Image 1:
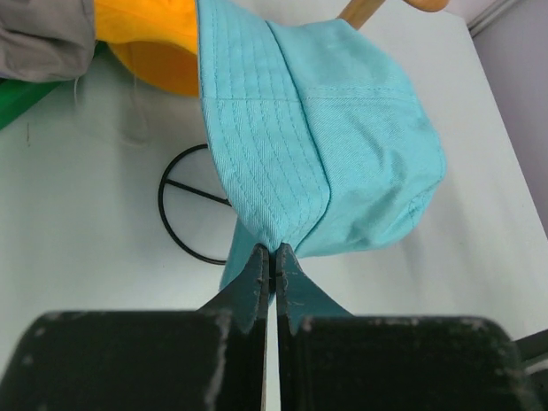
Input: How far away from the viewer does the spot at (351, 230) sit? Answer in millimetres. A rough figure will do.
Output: 169 mm
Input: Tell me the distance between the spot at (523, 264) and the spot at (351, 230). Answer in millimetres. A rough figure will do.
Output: 621 mm
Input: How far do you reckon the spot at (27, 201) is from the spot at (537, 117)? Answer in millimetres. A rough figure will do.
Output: 923 mm
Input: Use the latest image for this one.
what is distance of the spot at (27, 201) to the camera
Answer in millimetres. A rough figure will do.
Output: 314 mm
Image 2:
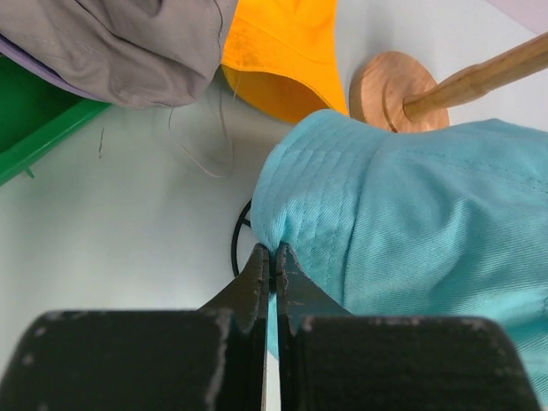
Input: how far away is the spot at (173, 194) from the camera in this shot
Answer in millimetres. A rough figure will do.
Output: 297 mm
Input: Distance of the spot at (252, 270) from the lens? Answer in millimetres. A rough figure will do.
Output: 110 mm
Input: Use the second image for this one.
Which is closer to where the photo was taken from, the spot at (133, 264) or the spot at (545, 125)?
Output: the spot at (133, 264)
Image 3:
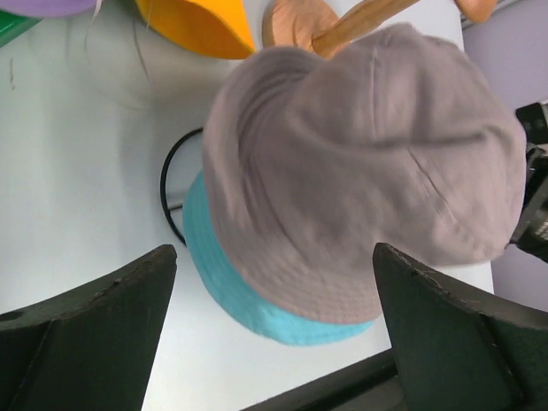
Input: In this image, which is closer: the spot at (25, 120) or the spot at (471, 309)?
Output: the spot at (471, 309)
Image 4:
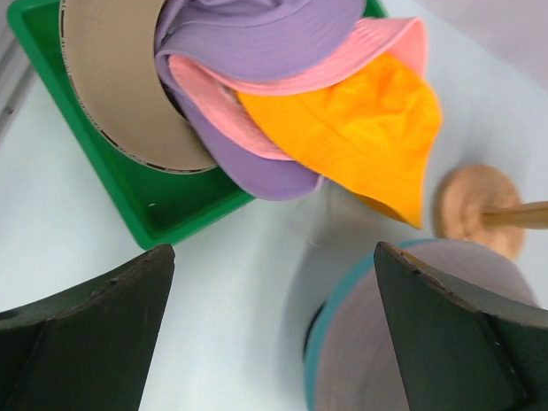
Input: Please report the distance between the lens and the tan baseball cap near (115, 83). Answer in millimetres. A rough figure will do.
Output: 241 mm
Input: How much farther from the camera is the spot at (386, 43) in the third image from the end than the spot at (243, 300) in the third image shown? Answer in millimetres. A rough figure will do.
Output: 235 mm
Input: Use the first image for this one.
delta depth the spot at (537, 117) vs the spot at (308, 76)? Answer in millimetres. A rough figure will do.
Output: 560 mm
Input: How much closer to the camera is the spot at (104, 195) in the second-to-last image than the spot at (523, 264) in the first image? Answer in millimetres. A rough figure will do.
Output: 320 mm
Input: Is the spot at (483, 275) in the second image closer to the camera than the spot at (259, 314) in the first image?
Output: no
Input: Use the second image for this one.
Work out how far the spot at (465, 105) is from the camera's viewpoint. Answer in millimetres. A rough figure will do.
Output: 518 mm
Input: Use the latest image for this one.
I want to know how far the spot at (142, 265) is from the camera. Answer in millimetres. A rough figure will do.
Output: 116 mm
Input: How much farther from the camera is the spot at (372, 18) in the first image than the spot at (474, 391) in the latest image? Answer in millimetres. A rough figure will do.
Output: 572 mm
